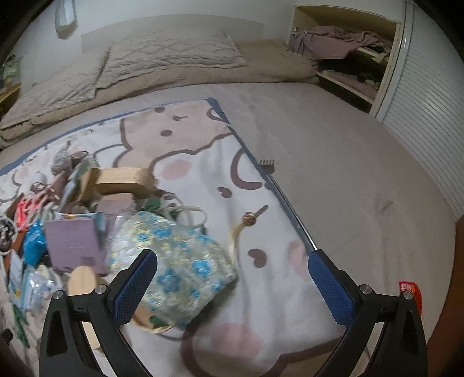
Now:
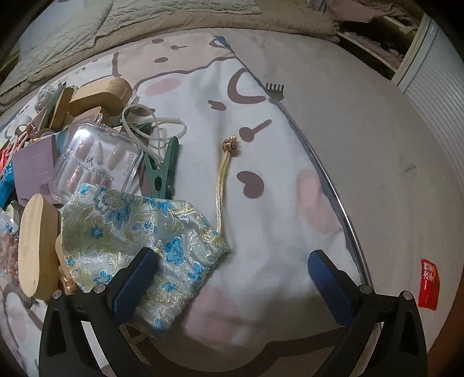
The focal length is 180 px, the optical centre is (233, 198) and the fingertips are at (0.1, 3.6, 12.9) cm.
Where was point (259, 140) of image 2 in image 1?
[260, 222]
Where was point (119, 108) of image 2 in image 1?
[146, 193]
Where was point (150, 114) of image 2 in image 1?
[173, 200]
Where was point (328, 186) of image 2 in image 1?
[311, 246]
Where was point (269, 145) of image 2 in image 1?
[268, 226]
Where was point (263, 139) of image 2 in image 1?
[263, 221]
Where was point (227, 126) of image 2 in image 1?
[235, 210]
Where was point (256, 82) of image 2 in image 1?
[252, 165]
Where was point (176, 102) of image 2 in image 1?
[191, 187]
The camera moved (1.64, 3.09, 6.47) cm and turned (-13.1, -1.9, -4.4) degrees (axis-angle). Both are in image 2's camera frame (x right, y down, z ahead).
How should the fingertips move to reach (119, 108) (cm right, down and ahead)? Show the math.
Same point in image 1: (146, 193)
Lens distortion: too large to triangulate
Depth: about 13.4 cm
Right of the camera: about -11.3 cm
Down from the camera: about -9.0 cm
From the fingertips = (right, down, depth) - fingertips = (-11.3, -9.0, 13.4) - (0.1, 3.6, 12.9) = (-11.4, -12.6, 0.5) cm
Is that point where the fingertips would close? no
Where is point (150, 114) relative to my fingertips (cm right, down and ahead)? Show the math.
Same point in image 1: (173, 200)
Lens distortion: too large to triangulate
Depth: about 15.0 cm
Right of the camera: about -8.3 cm
Down from the camera: about -8.4 cm
From the fingertips = (right, down, depth) - fingertips = (-8.3, -8.4, 15.0) - (0.1, 3.6, 12.9) = (-8.4, -12.0, 2.1) cm
Is that point where the fingertips would close? no
